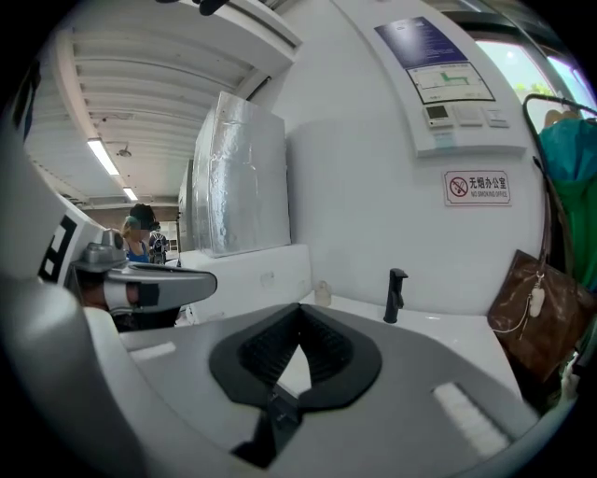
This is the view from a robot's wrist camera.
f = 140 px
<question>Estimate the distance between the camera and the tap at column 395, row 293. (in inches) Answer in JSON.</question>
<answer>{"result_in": 13.4}</answer>
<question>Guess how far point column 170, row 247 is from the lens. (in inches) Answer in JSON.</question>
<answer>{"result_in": 137.2}</answer>
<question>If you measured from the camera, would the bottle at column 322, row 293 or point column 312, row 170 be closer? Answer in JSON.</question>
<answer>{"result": "bottle at column 322, row 293"}</answer>
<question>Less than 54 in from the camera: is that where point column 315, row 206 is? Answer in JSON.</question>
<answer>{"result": true}</answer>
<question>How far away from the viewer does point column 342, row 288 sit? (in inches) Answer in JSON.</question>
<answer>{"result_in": 22.3}</answer>
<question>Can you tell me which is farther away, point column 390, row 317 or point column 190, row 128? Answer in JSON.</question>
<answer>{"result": "point column 190, row 128"}</answer>
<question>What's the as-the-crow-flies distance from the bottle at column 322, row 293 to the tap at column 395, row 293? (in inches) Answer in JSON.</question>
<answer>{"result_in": 10.3}</answer>
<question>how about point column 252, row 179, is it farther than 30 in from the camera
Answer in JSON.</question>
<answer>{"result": false}</answer>
